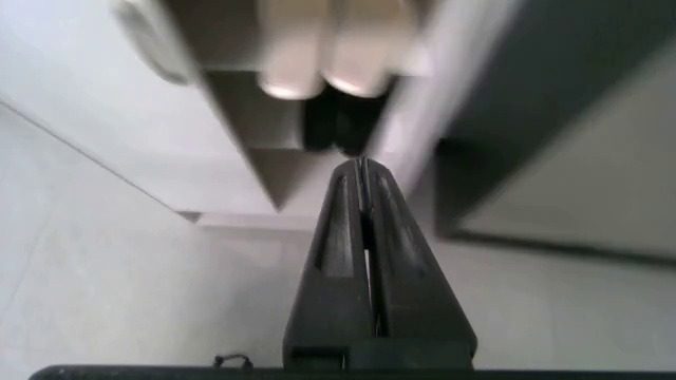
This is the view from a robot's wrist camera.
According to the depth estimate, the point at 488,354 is 74.3 cm from the camera.
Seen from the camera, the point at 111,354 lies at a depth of 77.4 cm.
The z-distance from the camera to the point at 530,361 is 73.4 cm.
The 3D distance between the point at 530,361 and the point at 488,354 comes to 9.0 cm.
